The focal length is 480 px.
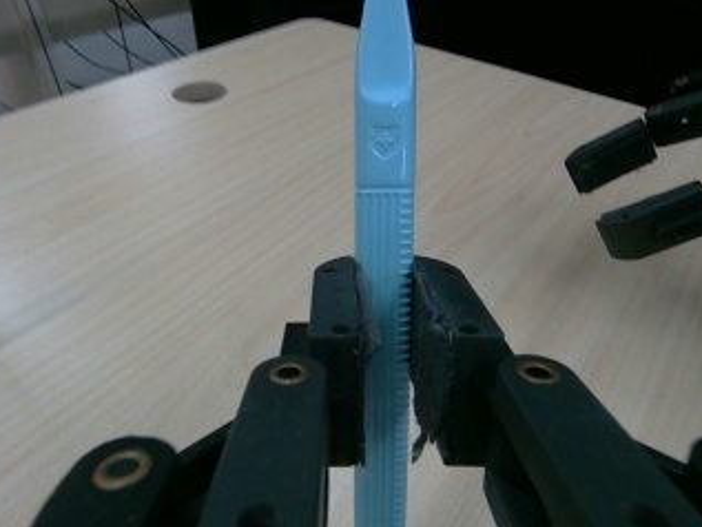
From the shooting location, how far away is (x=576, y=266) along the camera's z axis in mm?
283

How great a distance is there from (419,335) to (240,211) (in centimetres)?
23.8

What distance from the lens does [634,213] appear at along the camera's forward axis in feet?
0.65

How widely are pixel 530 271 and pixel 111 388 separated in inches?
8.87

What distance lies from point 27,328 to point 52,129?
0.716 feet

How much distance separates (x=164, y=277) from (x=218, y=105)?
220mm

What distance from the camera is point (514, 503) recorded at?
0.07m

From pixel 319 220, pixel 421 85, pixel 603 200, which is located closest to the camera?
pixel 319 220

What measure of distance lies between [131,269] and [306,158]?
0.15 metres

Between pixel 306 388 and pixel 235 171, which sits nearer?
pixel 306 388

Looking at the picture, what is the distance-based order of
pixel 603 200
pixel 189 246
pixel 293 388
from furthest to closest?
pixel 603 200, pixel 189 246, pixel 293 388

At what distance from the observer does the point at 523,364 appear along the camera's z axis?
0.231ft

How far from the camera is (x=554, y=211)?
12.75 inches

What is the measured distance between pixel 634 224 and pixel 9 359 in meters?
0.28

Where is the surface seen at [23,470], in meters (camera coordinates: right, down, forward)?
(-0.125, 0.079, 0.180)

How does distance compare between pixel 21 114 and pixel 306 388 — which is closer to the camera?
pixel 306 388

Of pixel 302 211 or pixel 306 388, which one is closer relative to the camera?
pixel 306 388

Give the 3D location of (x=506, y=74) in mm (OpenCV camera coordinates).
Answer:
(162, -199, 504)

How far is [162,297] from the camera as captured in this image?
249 millimetres

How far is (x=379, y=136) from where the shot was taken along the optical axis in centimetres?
8.3

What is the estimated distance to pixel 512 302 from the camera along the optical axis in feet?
0.85

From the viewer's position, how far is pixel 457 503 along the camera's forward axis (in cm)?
18.0

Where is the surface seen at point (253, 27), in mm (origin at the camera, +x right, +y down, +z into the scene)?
(-283, -686, 1388)
